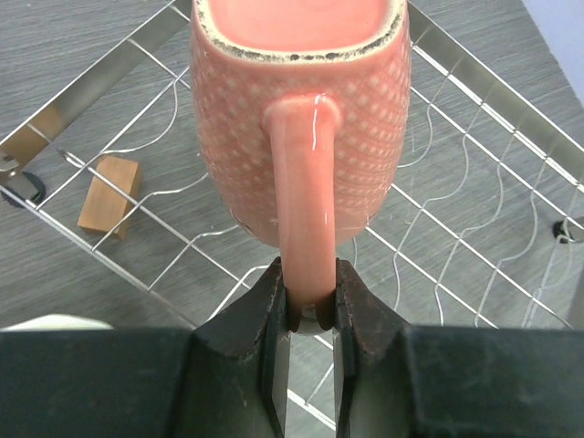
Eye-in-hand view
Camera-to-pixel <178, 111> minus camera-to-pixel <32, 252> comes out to 4.8 centimetres.
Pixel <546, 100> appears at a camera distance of 42.0 centimetres.
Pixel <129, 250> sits 27.9 centimetres from the camera.
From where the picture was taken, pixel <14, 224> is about 26.6 centimetres away.
